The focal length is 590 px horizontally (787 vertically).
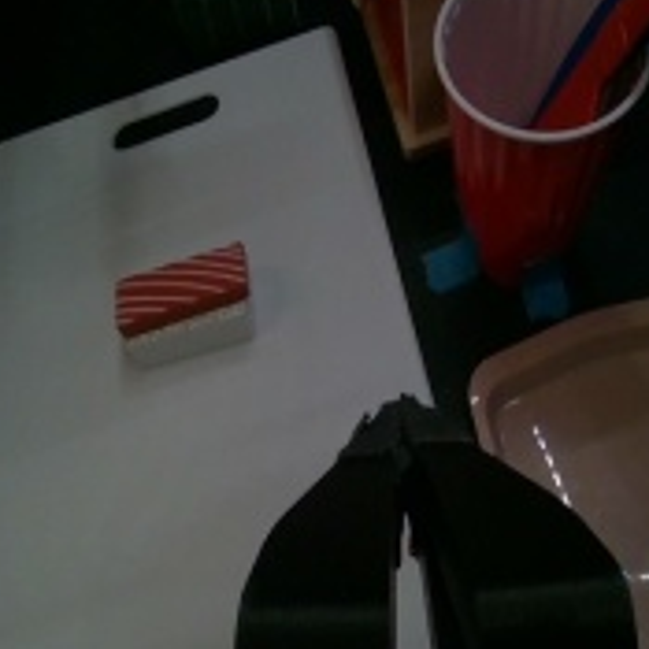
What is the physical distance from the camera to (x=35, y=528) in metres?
0.316

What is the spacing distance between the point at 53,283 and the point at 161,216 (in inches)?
2.96

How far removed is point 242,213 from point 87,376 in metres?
0.119

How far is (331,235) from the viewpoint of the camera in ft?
1.170

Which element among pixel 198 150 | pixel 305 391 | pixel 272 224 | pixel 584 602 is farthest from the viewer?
pixel 198 150

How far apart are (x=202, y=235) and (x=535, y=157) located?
0.710 ft

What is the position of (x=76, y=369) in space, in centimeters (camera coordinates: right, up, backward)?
(-14.6, -2.0, -35.5)

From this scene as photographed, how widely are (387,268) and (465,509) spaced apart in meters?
0.253

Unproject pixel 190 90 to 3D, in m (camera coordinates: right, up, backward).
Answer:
(-0.097, 0.127, -0.443)

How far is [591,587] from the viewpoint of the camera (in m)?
0.070

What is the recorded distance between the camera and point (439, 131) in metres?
0.360

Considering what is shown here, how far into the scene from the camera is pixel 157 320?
1.076 feet

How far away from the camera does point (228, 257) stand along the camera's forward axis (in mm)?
327

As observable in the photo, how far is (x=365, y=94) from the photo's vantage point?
1.323 ft

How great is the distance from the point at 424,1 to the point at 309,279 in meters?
0.129

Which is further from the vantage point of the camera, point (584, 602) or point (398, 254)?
point (398, 254)

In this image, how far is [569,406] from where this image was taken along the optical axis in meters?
0.282

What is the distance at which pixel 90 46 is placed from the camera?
49.7 centimetres

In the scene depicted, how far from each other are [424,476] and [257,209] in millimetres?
288

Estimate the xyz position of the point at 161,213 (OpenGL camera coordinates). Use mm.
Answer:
(-106, 54, -396)

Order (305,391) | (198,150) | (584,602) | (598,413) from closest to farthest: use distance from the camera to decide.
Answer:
(584,602), (598,413), (305,391), (198,150)

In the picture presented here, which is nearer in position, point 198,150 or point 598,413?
point 598,413

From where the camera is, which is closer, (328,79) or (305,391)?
(305,391)
